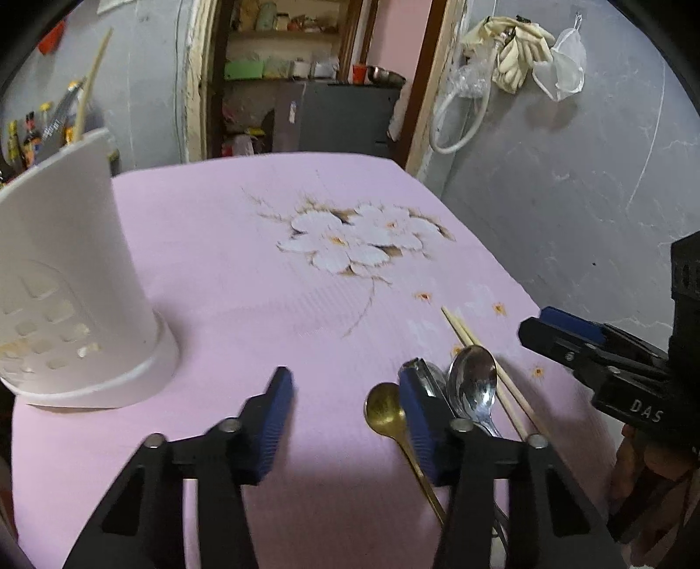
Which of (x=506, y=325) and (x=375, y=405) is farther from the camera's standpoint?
(x=506, y=325)

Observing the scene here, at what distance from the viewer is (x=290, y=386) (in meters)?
0.12

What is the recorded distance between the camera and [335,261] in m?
0.22

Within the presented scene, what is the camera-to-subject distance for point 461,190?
806 mm

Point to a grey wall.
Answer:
(568, 197)

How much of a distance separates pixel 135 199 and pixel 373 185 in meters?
0.31

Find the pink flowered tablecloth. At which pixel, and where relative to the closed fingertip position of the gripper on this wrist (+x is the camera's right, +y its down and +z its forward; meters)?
(262, 262), offset (-0.065, -0.068, 0.072)

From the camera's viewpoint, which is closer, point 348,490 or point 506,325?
point 348,490

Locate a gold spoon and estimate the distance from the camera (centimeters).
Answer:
(387, 414), 12.8 centimeters

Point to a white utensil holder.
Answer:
(65, 280)

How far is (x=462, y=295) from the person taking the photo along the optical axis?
0.21 meters

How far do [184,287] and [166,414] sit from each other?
0.10 m

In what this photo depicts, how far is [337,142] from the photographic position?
100.2 centimetres

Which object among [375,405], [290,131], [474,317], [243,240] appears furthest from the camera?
[290,131]

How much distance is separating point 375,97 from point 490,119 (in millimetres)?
540

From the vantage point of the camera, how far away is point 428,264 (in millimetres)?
234

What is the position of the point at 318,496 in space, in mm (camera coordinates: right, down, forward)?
(-12, 87, 100)

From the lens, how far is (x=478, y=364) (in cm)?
13.8

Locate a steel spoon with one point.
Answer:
(474, 385)

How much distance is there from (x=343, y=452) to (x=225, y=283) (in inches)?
5.44

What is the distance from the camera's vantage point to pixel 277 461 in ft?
0.36

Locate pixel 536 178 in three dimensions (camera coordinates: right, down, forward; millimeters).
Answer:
(504, -334, 522)
